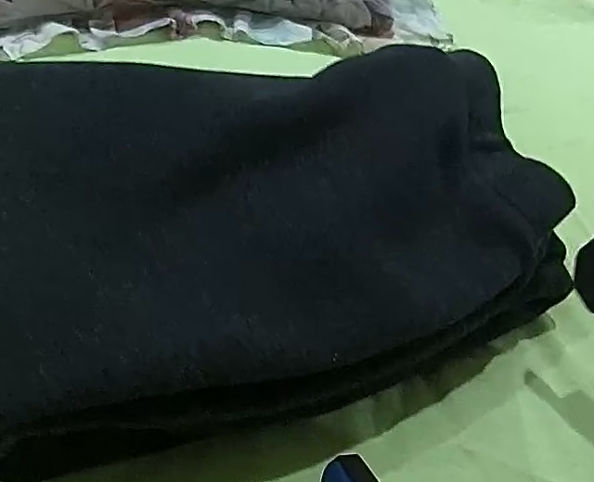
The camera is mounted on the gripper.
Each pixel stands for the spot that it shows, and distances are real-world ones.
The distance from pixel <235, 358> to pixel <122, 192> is 6.5 cm.
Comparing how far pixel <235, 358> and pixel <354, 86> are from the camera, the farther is pixel <354, 86>.
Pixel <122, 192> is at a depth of 16.9 cm.
